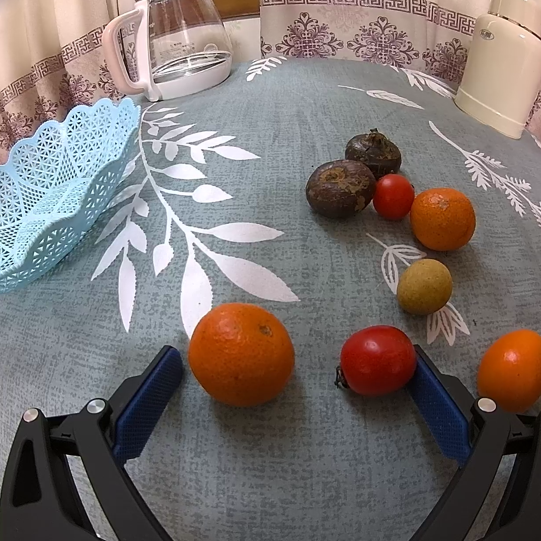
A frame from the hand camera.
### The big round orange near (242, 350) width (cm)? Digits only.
3.7

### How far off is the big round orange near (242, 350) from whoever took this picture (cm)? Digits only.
8.4

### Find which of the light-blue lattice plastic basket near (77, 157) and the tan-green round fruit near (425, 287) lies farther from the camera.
light-blue lattice plastic basket

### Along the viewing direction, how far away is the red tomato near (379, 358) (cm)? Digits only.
8.8

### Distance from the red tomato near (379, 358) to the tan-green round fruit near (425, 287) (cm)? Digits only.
4.3

